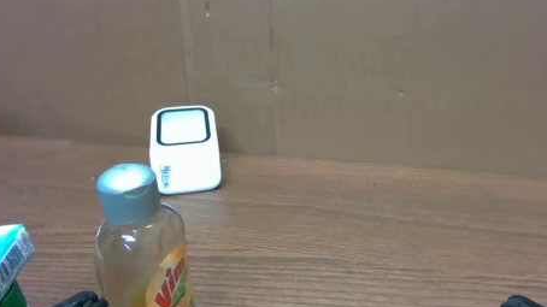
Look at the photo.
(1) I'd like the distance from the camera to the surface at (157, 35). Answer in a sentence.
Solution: Along the camera's viewing axis, the surface at (157, 35) is 25.3 inches out.
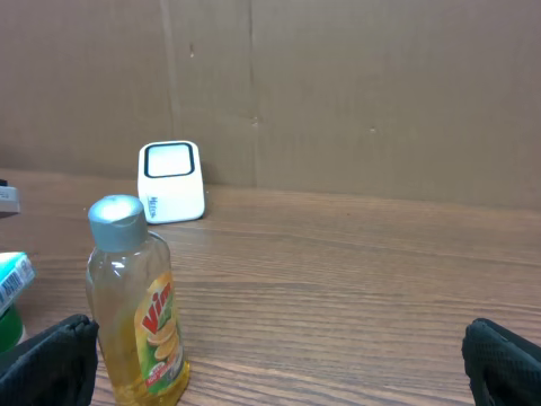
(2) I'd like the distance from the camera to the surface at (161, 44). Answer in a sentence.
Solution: Along the camera's viewing axis, the surface at (161, 44) is 23.4 inches out.
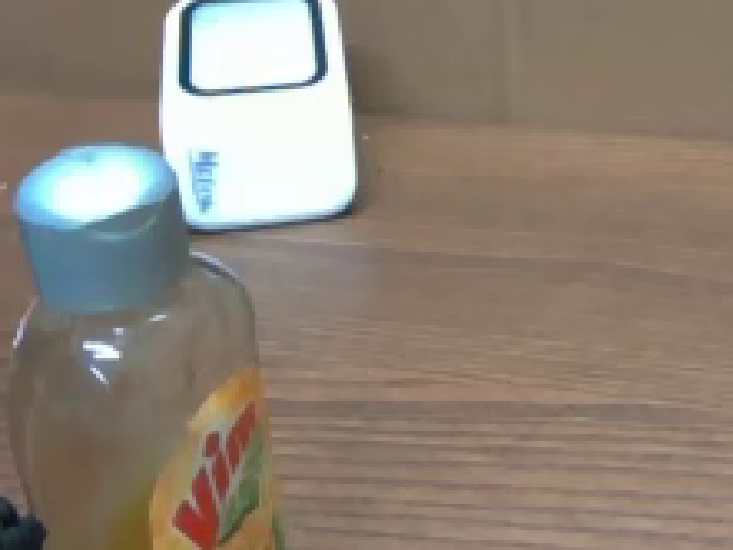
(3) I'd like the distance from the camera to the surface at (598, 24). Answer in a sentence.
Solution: Along the camera's viewing axis, the surface at (598, 24) is 23.6 inches out.
